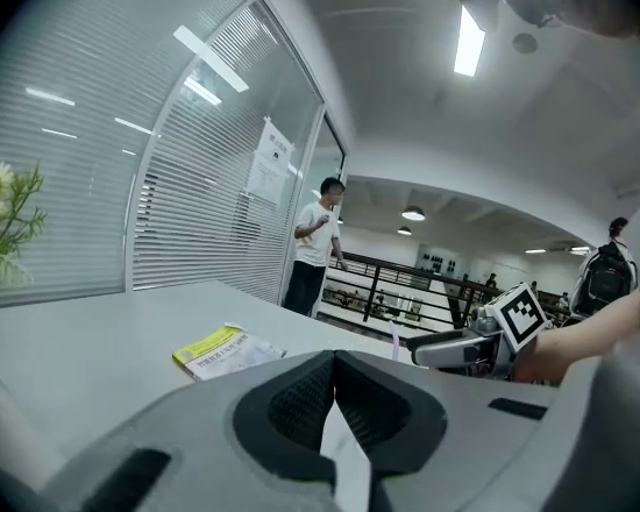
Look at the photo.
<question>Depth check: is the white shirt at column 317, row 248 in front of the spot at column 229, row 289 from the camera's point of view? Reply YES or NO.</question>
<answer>NO</answer>
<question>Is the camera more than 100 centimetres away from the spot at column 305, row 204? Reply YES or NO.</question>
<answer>YES</answer>
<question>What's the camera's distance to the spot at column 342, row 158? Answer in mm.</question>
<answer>about 2319 millimetres</answer>
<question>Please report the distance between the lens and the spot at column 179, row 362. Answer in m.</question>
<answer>about 0.274 metres</answer>
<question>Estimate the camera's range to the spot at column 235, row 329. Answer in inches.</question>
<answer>about 16.8 inches</answer>
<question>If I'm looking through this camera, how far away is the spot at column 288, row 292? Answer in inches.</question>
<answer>about 70.6 inches</answer>
